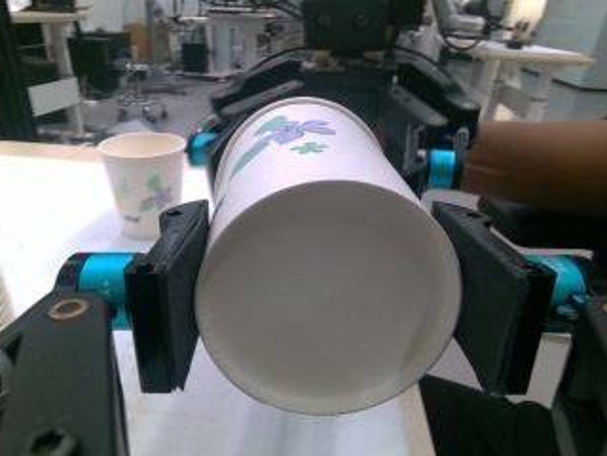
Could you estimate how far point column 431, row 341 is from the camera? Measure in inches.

Roughly 3.3 in.

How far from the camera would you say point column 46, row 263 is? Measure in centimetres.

I'd estimate 32.3 cm.

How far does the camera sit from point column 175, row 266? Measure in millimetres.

It's about 75 mm away.

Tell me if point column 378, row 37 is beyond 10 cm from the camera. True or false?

True

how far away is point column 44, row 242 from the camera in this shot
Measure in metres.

Looks like 0.349 m.

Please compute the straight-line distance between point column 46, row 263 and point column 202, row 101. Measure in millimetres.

Close to 3526 mm.

